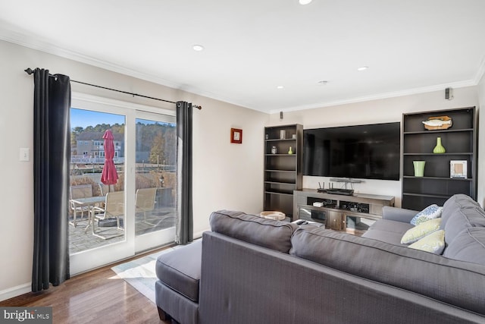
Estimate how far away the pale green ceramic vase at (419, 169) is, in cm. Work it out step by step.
Endpoints: (419, 160), (419, 177)
Physical size ≈ 24.9 cm
Size in pixels = 177 - 160 = 17 px
Focal length ≈ 240 px
Distance = focal length · physical size / size in pixels = 240 · 24.9 / 17 = 351.5 cm
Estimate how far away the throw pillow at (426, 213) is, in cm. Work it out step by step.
Endpoints: (410, 221), (442, 210)
Physical size ≈ 36.5 cm
Size in pixels = √((442 - 410)² + (221 - 210)²) = 34 px
Distance = focal length · physical size / size in pixels = 240 · 36.5 / 34 = 257.6 cm
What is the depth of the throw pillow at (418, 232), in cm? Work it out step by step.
Endpoints: (400, 241), (440, 220)
Physical size ≈ 38.0 cm
Size in pixels = √((440 - 400)² + (241 - 220)²) = 45 px
Distance = focal length · physical size / size in pixels = 240 · 38.0 / 45 = 202.7 cm
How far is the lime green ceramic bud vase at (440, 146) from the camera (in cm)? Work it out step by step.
Endpoints: (439, 136), (439, 153)
Physical size ≈ 24.5 cm
Size in pixels = 153 - 136 = 17 px
Distance = focal length · physical size / size in pixels = 240 · 24.5 / 17 = 345.9 cm
